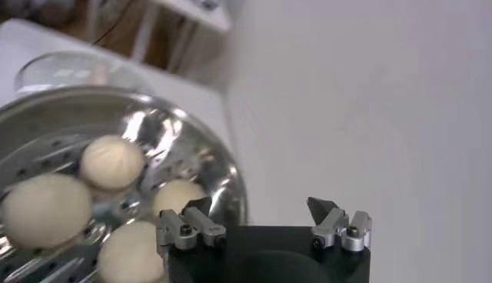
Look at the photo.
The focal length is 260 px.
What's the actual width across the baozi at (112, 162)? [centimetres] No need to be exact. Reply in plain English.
To fit around the baozi at (112, 162), the fingers should spread 8cm.

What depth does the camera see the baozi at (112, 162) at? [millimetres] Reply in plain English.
The depth of the baozi at (112, 162) is 336mm.

